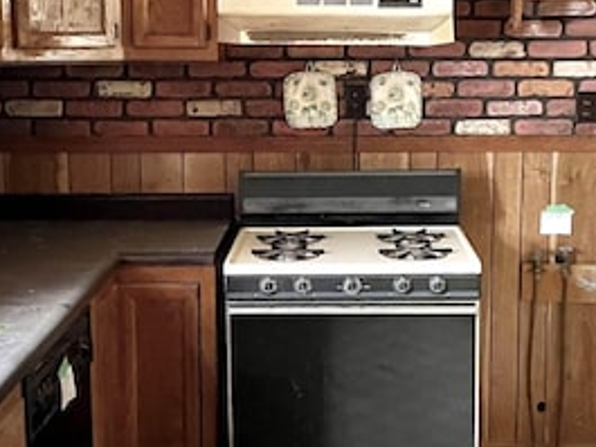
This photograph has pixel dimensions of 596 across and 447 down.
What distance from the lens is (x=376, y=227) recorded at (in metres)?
3.78

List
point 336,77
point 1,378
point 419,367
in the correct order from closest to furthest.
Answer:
1. point 1,378
2. point 419,367
3. point 336,77

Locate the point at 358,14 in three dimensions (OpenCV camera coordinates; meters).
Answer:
(0.19, -0.64, 3.40)

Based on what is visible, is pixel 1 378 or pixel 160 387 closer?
pixel 1 378

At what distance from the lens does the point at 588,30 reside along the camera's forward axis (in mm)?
3773

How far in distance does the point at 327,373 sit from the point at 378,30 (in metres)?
1.07

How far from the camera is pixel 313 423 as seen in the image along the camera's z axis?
3271mm

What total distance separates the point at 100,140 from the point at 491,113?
1.36 m

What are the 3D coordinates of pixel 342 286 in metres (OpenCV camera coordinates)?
(0.13, 0.18, 3.21)

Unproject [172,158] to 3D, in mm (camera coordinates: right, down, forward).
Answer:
(-438, -228, 3902)

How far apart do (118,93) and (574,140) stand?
1589mm

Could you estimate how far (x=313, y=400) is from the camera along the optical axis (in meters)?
3.26

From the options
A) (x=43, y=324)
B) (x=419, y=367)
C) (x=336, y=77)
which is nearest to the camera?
(x=43, y=324)

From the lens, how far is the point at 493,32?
378 centimetres

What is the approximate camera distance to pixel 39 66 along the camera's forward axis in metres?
3.85

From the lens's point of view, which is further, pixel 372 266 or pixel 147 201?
pixel 147 201

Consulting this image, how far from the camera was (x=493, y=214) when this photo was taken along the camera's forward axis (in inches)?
153

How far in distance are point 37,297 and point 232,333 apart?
0.64m

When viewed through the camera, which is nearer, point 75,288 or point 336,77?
point 75,288

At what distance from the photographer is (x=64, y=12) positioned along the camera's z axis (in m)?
3.39

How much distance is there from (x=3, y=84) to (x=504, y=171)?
1762mm

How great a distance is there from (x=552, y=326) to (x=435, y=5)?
1263 mm

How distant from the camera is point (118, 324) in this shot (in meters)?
3.37
